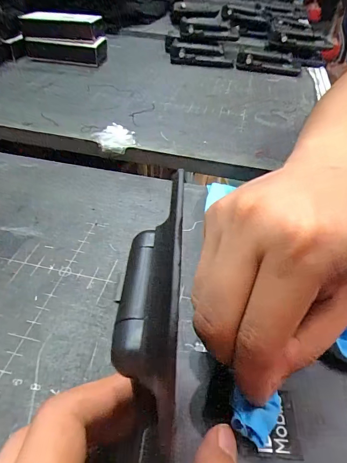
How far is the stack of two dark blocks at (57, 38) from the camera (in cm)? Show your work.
Endpoints: (22, 35), (106, 41)
Actual size ≈ 14.2 cm
Size in pixels = √((106 − 22)² + (41 − 35)²) = 84 px
Focal length ≈ 330 px
Distance from the camera = focal length × actual size / size in pixels = 330 × 14.2 / 84 = 55.8 cm
